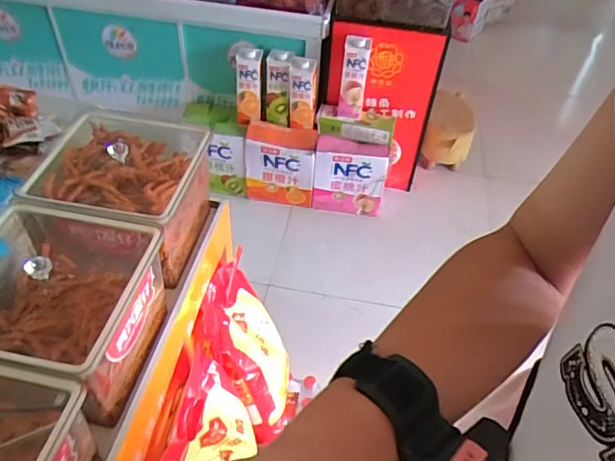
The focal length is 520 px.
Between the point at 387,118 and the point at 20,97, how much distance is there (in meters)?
1.21

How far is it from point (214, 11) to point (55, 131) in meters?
0.78

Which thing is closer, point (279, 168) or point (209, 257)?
point (209, 257)

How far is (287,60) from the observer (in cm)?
169.9

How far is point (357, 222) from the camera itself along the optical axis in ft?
7.03

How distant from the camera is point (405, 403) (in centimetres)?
27.5

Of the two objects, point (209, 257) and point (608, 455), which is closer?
point (608, 455)

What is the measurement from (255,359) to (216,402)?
135mm

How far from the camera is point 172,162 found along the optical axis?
943 millimetres

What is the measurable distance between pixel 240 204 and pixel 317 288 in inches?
18.96

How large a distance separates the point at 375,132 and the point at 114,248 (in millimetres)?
1216

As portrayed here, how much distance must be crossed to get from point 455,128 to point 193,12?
110.8 centimetres

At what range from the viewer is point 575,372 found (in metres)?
0.24

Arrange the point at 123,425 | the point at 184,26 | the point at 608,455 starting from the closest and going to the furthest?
the point at 608,455
the point at 123,425
the point at 184,26

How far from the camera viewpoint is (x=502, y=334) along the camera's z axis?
33.7 cm

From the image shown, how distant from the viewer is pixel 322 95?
181.2 cm

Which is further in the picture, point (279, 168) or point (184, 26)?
point (279, 168)

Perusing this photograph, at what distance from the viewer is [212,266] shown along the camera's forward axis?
3.469 ft

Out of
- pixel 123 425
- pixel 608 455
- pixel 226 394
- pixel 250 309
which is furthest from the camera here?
pixel 250 309

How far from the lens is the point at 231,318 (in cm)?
107.6

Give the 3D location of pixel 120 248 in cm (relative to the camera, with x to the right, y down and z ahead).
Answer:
(-30.2, 2.9, 83.5)

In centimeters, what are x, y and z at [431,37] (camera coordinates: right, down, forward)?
(39.0, -60.7, 162.6)

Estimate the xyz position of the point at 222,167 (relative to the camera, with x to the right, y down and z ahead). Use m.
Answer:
(-0.317, -0.237, 1.939)
